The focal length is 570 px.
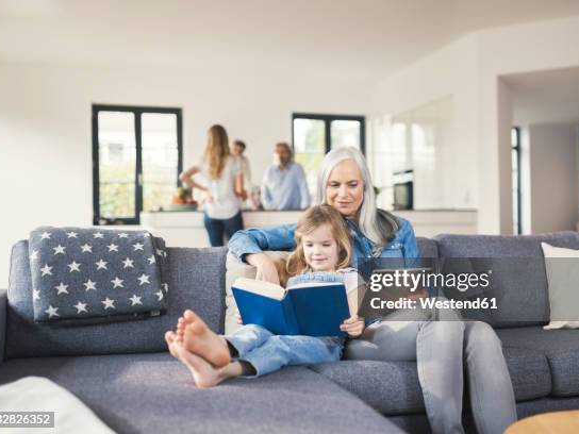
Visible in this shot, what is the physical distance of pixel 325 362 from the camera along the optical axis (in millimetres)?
1798

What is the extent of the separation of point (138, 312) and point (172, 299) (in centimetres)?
17

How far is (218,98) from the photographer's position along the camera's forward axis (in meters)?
7.42

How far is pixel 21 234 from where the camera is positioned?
6789 millimetres

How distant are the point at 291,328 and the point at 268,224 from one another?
3.31 meters

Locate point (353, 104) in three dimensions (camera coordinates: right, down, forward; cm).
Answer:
(91, -158, 794)

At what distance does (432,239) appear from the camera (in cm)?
254

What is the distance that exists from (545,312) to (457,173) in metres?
3.85

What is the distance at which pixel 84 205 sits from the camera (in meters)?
6.95

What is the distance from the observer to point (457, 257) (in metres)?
2.49

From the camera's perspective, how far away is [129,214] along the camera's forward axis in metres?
7.20

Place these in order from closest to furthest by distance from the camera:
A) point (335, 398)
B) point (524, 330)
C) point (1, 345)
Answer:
point (335, 398)
point (1, 345)
point (524, 330)

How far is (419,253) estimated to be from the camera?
2.30m

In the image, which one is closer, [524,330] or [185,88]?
[524,330]

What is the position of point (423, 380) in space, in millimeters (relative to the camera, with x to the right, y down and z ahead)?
(396, 485, 1673)

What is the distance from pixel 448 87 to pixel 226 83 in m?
2.88

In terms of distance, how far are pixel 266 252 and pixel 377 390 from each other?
71 centimetres

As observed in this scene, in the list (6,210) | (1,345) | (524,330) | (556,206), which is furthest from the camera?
(556,206)

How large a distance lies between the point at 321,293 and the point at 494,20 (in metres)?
4.66

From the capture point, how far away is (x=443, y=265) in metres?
2.48

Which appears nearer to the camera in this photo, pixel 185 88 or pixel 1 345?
pixel 1 345

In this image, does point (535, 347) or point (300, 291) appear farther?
point (535, 347)

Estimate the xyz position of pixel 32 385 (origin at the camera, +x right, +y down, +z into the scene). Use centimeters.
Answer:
(-65, 42, 144)
